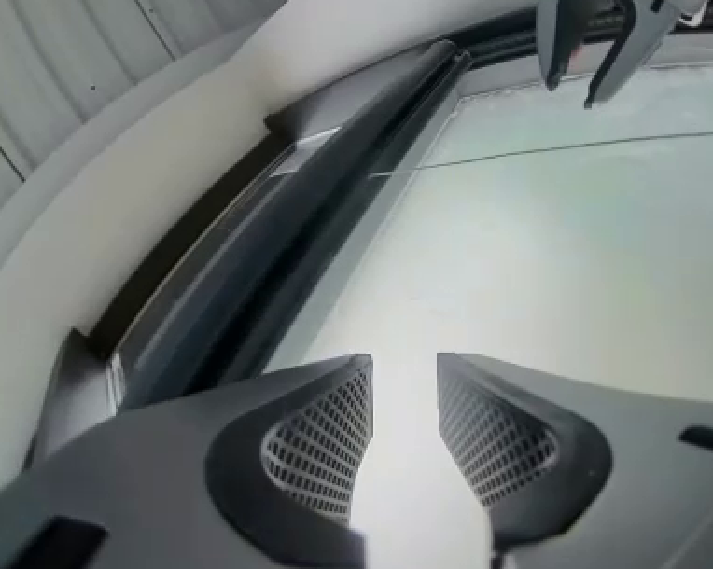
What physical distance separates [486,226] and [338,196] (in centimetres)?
13.3

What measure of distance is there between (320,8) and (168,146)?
0.558 meters

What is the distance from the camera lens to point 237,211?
2.650ft

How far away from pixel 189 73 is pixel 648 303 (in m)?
1.186

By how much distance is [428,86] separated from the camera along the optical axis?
1.018ft

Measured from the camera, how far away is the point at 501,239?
0.697 ft

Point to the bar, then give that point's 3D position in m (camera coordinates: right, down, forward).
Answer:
(312, 198), at (-0.037, -0.069, 0.226)

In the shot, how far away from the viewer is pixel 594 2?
9.8cm

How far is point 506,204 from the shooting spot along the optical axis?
22.9cm

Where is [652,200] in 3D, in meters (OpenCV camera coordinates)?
(0.228, -0.055, 0.140)

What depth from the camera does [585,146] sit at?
0.208 meters

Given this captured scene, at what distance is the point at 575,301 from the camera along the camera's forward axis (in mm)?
151

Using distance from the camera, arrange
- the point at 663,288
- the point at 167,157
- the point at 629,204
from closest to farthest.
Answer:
the point at 663,288
the point at 629,204
the point at 167,157

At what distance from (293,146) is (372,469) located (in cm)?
98.6

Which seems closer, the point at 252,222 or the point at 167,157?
the point at 252,222

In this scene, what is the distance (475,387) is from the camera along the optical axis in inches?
3.63

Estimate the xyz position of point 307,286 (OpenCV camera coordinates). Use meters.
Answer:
(-0.037, 0.002, 0.213)

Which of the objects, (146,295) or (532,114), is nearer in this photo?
(532,114)
